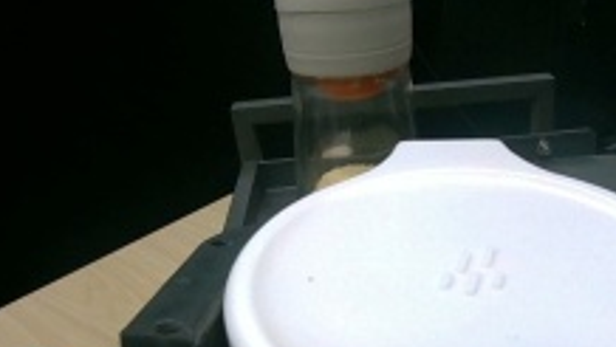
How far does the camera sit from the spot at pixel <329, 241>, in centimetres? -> About 8.2 centimetres.
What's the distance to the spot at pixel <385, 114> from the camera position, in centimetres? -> About 24.6 centimetres.
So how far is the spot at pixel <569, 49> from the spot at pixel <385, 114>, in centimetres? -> About 172.5 centimetres.
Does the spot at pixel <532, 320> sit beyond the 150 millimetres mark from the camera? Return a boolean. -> False
